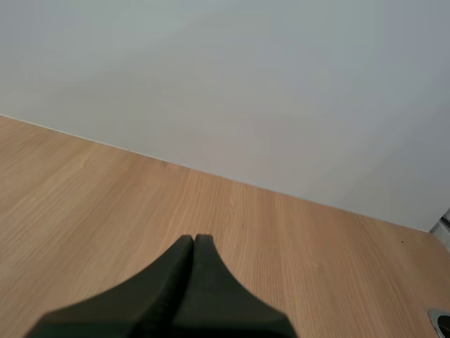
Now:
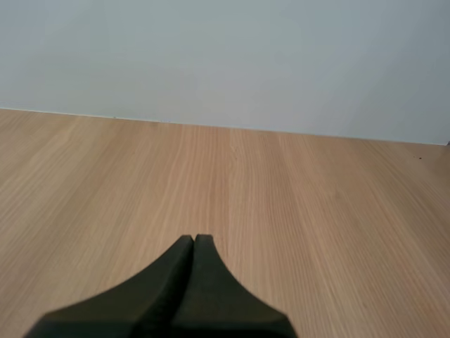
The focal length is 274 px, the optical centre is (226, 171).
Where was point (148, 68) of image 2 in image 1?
[170, 115]
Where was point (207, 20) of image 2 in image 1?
[231, 87]
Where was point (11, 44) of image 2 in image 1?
[54, 72]
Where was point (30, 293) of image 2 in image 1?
[25, 321]
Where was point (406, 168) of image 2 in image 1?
[388, 250]
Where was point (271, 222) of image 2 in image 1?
[255, 286]
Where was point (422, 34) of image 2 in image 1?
[416, 134]
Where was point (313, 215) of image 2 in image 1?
[295, 284]
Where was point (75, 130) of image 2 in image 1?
[91, 157]
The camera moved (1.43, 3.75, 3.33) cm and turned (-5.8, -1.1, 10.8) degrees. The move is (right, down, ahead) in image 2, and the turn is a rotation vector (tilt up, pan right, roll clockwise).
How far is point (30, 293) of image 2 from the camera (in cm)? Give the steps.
Same point in image 1: (25, 321)
Lens distortion: small
Corrected for the turn = (25, 321) rotated by (5.8, 1.1, -10.8) degrees = (70, 317)
Parallax in x = 70 − 30 = 40 px
Pixels from centre = 70 − 226 = -156 px
Depth = (focal length × move right − pixels from centre × move ahead) ÷ parallax = (274 × 1.43 − (-156) × 3.33) ÷ 40 = (391.82 − (-519.48)) ÷ 40 = 911.3 ÷ 40 = 22.8 cm
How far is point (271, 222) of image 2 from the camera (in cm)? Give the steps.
Same point in image 1: (255, 286)
Lens distortion: small
Corrected for the turn = (255, 286) rotated by (5.8, 1.1, -10.8) degrees = (277, 247)
Parallax in y = 247 − 222 = 25 px
Pixels from centre = 247 − 171 = 76 px
Depth = (focal length × move down − pixels from centre × move ahead) ÷ parallax = (274 × 3.75 − 76 × 3.33) ÷ 25 = (1027.5 − 253.08) ÷ 25 = 774.42 ÷ 25 = 31.0 cm
